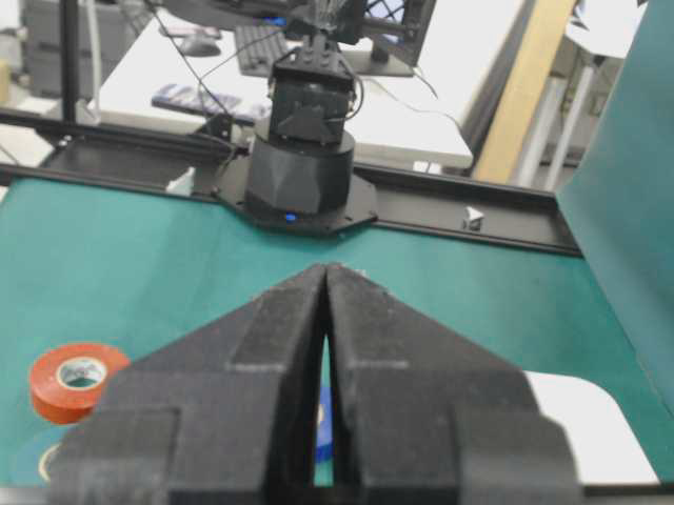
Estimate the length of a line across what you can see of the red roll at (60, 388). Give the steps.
Real span ≈ 6.8 cm
Opposite edges: (40, 414), (96, 344)
Span in the image = √((96 − 40)² + (414 − 344)²) = 90 px
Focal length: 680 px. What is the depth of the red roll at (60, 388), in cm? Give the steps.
Depth = focal length × real span / span in the image = 680 × 6.8 / 90 = 51.4 cm
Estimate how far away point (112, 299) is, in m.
0.60
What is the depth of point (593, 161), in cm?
85.5
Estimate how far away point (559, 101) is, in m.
2.87
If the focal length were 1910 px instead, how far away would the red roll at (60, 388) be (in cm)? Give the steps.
Depth = focal length × real span / span in the image = 1910 × 6.8 / 90 = 144.3 cm
